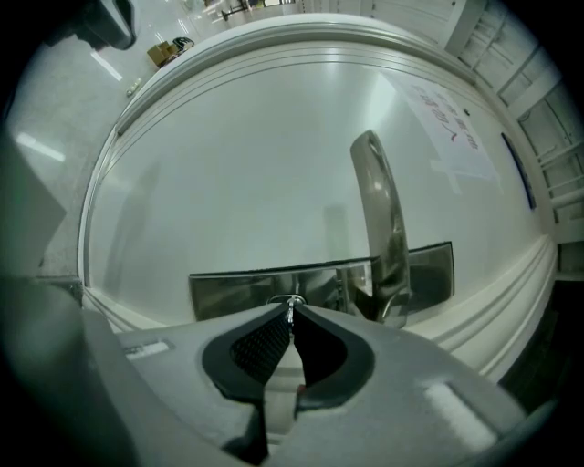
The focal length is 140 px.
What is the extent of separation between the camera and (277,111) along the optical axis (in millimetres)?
174

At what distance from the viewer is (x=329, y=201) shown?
0.142 meters

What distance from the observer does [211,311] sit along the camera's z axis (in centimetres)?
13.5

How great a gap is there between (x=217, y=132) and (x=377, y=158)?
0.246 metres

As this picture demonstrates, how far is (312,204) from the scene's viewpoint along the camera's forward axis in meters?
0.144

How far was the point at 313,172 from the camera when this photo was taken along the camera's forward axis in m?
0.149

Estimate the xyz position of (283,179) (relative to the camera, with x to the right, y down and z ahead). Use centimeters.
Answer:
(-1.1, -6.1, 15.3)

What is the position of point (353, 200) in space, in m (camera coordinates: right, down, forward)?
(0.065, -0.034, 0.138)

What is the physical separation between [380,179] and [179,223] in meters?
0.239

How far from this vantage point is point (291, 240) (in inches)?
5.54

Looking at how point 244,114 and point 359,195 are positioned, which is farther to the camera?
point 244,114

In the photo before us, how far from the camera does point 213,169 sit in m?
0.172

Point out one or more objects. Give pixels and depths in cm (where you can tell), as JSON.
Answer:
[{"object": "key", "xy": [290, 304]}, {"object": "lock plate", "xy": [238, 287], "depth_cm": 13.4}]

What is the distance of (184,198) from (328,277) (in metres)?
0.222

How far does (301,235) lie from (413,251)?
124mm

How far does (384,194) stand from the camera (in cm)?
7.2

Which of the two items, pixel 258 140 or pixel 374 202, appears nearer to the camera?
pixel 374 202

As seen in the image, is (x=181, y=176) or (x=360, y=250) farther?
(x=181, y=176)
